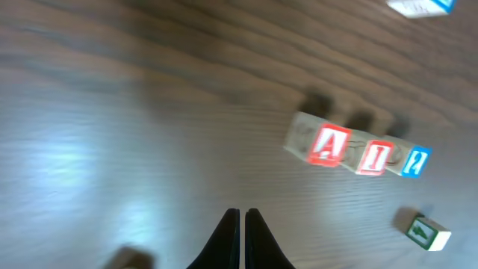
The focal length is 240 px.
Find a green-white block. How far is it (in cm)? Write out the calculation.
Position in the image: (427, 232)
Opposite edges: (421, 246), (435, 223)
Apparent size = sqrt((435 - 421)**2 + (246 - 223)**2) = 27 px
Physical size ~ 3.3 cm
Distance = focal length * physical size / apparent size = 240 * 3.3 / 27 = 29.3 cm
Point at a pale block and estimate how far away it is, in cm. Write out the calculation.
Position in the image: (411, 156)
Opposite edges: (397, 174), (408, 141)
Apparent size = sqrt((408 - 397)**2 + (174 - 141)**2) = 35 px
Physical size ~ 3.1 cm
Distance = focal length * physical size / apparent size = 240 * 3.1 / 35 = 21.3 cm
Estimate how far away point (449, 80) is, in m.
0.246
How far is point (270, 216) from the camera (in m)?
0.213
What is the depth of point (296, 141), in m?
0.187
